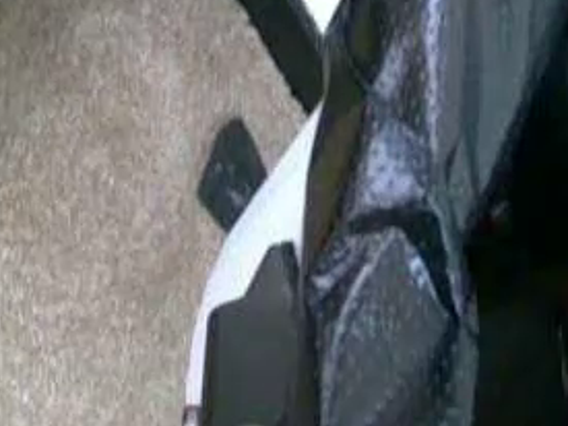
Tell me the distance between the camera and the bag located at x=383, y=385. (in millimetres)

85 mm

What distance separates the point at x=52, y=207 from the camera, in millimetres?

412 mm

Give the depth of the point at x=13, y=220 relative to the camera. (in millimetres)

395 mm

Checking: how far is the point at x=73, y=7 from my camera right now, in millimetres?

425 mm

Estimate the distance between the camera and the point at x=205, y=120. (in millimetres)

492 mm

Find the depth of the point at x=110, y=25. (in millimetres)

443 mm

